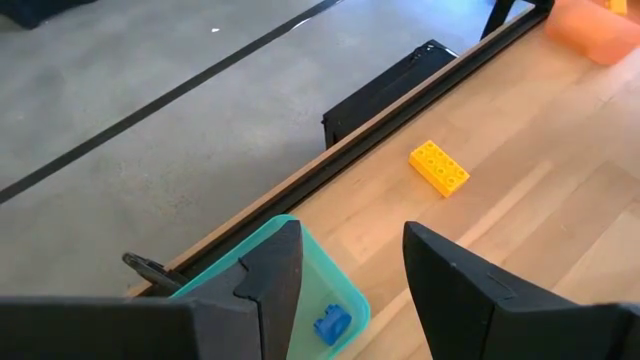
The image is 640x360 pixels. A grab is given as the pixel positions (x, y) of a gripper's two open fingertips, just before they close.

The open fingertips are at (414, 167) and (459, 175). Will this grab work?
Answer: No

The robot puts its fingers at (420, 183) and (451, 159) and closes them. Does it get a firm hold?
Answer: Yes

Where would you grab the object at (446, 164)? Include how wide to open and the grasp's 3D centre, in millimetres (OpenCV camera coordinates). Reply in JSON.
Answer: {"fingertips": [[410, 187], [462, 156]], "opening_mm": 82, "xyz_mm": [138, -15, 391]}

